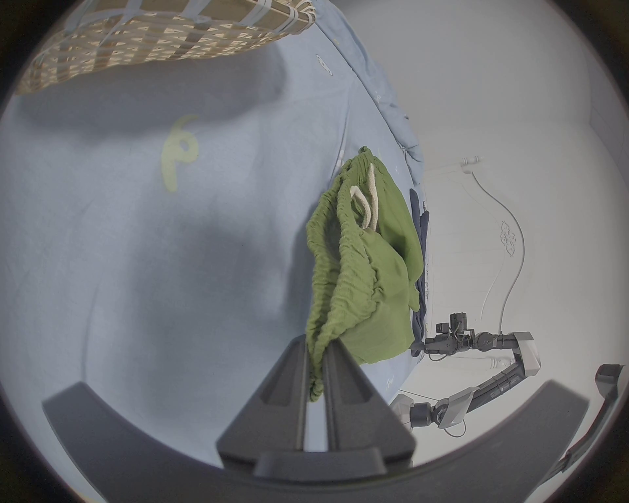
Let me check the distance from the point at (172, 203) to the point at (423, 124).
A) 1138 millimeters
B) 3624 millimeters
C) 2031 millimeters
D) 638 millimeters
C)
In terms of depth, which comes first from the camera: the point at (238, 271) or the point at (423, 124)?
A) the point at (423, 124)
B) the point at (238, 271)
B)
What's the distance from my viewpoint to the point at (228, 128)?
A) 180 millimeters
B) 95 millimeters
B)
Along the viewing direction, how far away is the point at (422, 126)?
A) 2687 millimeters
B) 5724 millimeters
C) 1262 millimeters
C)
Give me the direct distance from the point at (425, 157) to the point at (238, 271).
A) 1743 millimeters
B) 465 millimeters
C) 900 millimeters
A)
